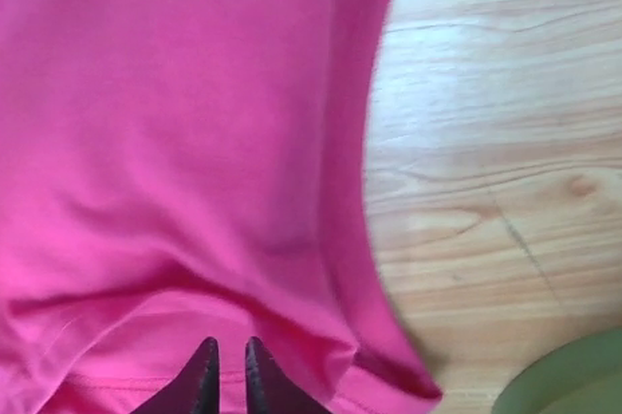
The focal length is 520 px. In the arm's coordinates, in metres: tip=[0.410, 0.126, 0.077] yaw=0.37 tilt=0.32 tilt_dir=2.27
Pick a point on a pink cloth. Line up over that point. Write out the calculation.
Pink cloth: pixel (89, 165)
Spot straight below the gripper: (244, 288)
Error right in the image ≈ -0.053 m
Error up in the image ≈ 0.039 m
Image right, in the arm's axes = (cos(yaw), sin(yaw)) = (cos(0.37), sin(0.37)) = (0.932, 0.362)
Image up, in the arm's axes = (-sin(yaw), cos(yaw)) = (-0.362, 0.932)
Move = error right · image right + error up · image up = -0.053 · (0.932, 0.362) + 0.039 · (-0.362, 0.932) = (-0.064, 0.017) m
Target = tip + move = (0.410, 0.126) + (-0.064, 0.017) = (0.346, 0.143) m
Length of the move = √((-0.064)² + 0.017²) = 0.066 m
Lined up to begin with (within 0.02 m)? 0.066 ≥ 0.02, so no
